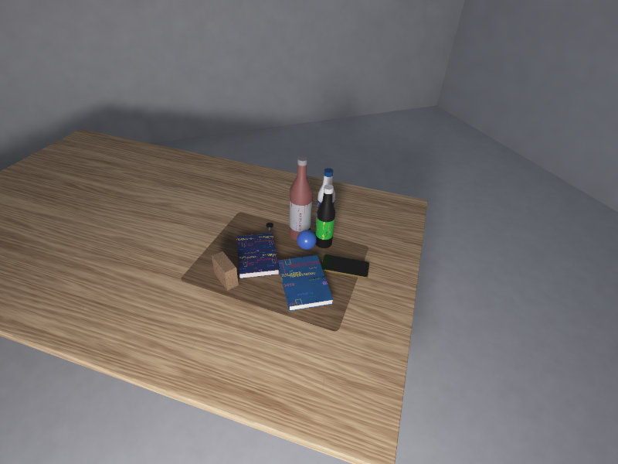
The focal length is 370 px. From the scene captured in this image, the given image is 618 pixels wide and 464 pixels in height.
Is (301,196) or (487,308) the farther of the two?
(487,308)

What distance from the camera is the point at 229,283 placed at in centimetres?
111.1

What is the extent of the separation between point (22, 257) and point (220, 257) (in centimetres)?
65.1

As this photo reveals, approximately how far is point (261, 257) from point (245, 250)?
62mm

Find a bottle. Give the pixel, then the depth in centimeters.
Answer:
[325, 219], 120.9 centimeters

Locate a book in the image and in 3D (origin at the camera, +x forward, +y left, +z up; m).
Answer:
(256, 256), at (1.214, 0.169, -0.079)

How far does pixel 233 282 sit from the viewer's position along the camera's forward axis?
3.682 feet

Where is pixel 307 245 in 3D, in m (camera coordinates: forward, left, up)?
(1.243, 0.006, -0.045)

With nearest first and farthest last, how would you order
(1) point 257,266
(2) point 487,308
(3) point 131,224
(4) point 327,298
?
(4) point 327,298
(1) point 257,266
(3) point 131,224
(2) point 487,308

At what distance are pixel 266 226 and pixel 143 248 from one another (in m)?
0.421

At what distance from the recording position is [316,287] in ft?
3.687

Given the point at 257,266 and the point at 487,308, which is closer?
the point at 257,266

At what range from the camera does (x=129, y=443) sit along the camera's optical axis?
137.8cm

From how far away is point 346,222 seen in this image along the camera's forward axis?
4.620ft

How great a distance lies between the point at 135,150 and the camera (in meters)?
1.760

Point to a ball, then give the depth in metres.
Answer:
(307,239), 1.237 metres

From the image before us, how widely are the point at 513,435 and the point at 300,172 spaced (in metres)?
1.315

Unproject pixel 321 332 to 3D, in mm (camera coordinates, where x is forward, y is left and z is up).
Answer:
(1027, -35, -275)

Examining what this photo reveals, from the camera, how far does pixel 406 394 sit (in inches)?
61.86

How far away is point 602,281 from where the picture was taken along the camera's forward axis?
2139 millimetres
